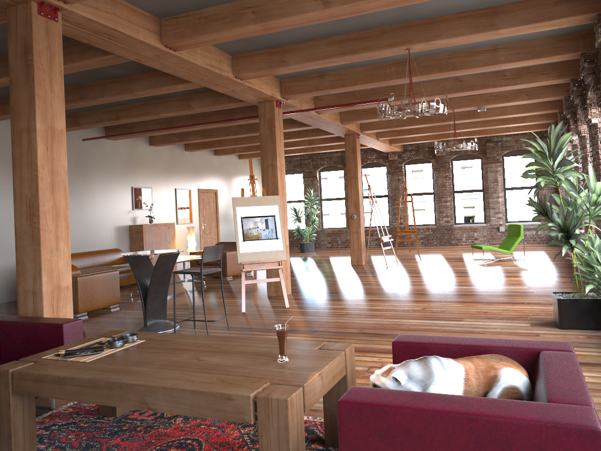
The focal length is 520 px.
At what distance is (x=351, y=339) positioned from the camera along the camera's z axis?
5.24m

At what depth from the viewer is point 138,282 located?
608cm

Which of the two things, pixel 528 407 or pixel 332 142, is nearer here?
pixel 528 407

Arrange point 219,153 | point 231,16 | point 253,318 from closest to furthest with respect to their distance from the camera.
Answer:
point 231,16 → point 253,318 → point 219,153

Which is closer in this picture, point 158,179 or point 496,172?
point 158,179

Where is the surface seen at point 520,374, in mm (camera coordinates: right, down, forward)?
(953, 750, 2249)

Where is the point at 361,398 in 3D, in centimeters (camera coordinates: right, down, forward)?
(23, 73, 193)

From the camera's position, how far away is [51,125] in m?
4.23

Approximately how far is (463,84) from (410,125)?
3278 millimetres

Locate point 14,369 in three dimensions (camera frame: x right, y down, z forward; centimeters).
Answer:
(-151, 88, 274)

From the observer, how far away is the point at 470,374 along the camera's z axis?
2252 mm

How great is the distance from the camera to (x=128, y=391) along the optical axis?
94.8 inches

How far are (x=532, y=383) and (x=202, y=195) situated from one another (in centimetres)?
1307

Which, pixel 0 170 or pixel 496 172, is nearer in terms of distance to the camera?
pixel 0 170

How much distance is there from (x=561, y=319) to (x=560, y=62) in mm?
4476

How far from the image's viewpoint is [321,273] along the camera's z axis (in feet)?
35.7

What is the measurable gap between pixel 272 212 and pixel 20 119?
3880 mm

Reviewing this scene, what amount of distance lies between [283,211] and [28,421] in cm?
567

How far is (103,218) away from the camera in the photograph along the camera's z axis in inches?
442

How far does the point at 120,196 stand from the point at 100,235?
1081mm

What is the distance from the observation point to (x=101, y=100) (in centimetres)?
779

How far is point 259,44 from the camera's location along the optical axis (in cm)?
642

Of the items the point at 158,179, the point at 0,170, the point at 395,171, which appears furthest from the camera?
the point at 395,171
